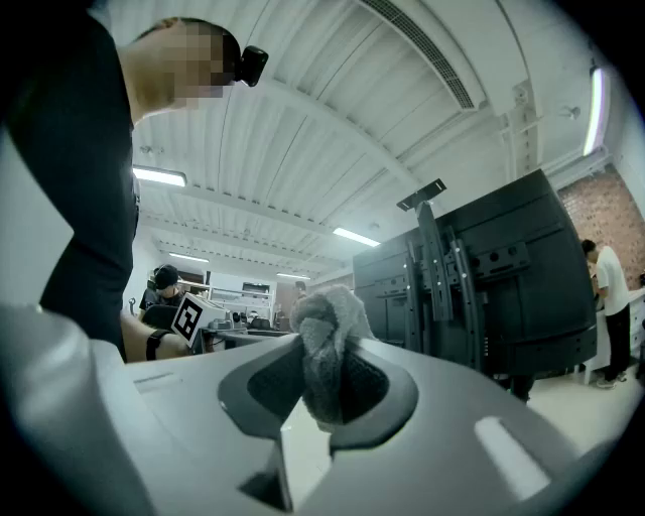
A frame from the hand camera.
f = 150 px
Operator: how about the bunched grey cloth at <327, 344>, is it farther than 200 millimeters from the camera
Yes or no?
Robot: no
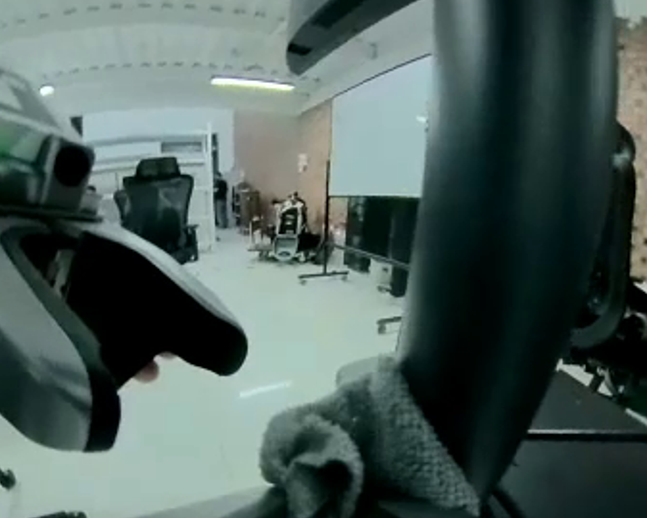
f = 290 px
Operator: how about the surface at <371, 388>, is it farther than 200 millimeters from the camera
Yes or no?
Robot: no
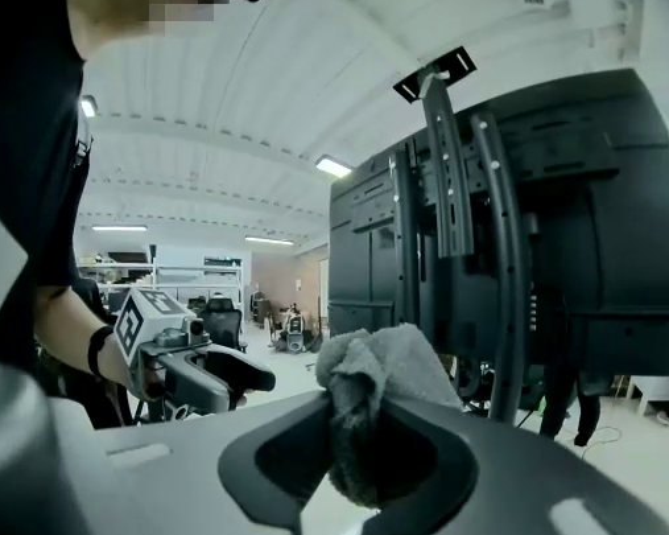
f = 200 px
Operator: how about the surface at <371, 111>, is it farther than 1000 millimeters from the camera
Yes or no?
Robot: yes
